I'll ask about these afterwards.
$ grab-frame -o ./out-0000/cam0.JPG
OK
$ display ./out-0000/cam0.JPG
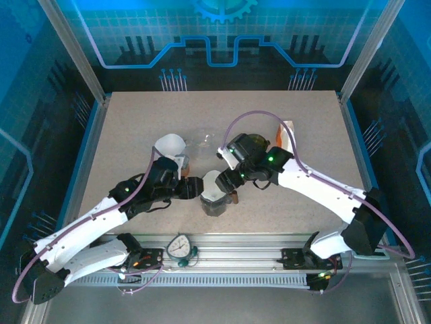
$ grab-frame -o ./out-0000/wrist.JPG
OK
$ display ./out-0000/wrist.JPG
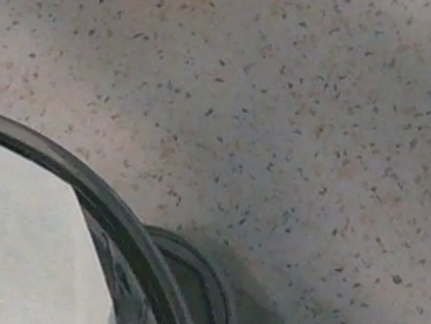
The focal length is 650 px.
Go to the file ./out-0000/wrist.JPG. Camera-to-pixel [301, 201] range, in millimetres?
264
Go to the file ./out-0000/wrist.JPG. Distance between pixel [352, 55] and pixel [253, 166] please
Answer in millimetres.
62
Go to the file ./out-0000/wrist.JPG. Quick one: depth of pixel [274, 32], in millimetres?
283
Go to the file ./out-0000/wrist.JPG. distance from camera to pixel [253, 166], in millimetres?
272
